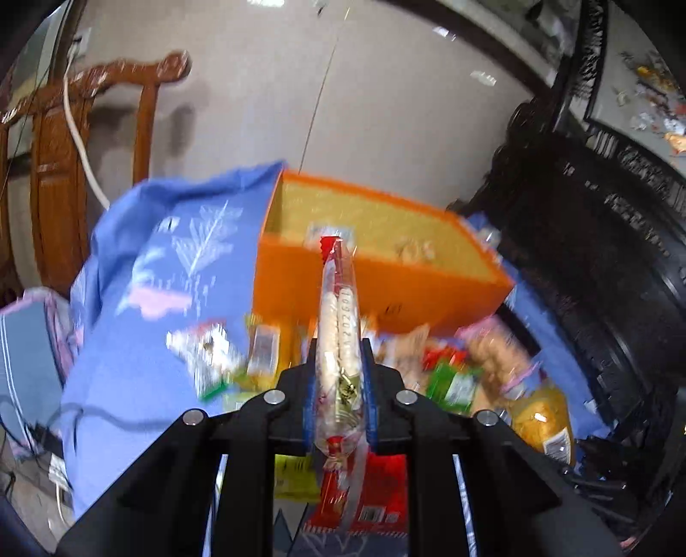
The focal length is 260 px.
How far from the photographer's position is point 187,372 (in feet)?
0.727

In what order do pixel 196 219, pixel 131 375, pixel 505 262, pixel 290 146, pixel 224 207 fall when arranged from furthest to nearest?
pixel 505 262 → pixel 290 146 → pixel 224 207 → pixel 196 219 → pixel 131 375

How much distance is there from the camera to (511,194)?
59.3 centimetres

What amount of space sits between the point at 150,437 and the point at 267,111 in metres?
0.580

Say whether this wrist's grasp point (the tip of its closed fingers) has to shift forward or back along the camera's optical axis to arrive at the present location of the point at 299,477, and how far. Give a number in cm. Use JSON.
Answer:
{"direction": "forward", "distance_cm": 3.2}

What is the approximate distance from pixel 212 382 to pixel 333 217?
332mm

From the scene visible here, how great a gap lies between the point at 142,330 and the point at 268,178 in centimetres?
42.7

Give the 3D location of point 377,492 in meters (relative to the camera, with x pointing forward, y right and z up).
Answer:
(0.162, 0.031, -0.171)

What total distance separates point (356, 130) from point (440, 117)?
21.6 cm

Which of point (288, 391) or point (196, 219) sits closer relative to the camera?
point (288, 391)

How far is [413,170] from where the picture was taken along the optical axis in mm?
607

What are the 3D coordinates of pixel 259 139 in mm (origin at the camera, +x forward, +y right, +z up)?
(494, -174, 311)

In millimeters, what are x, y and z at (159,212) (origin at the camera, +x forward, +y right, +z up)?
(397, -336, 130)

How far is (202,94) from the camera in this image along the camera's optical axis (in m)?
0.392

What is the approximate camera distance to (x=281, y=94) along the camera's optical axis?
17.23 inches

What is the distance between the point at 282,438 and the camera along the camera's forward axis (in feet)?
0.200

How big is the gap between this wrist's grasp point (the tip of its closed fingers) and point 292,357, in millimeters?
125

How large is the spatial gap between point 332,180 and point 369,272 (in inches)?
8.56

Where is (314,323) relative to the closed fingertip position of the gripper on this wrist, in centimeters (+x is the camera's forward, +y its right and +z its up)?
(16.9, -2.9, -1.2)

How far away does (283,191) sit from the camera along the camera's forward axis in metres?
0.409

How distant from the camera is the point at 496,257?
463mm

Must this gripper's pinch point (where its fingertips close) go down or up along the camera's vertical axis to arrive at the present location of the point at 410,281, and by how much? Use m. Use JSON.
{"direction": "up", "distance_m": 0.035}

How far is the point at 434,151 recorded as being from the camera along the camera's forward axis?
1.894ft

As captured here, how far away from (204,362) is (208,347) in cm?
1.6

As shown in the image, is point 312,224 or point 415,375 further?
point 312,224

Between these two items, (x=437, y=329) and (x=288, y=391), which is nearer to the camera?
(x=288, y=391)

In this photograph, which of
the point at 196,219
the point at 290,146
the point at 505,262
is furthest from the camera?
the point at 505,262
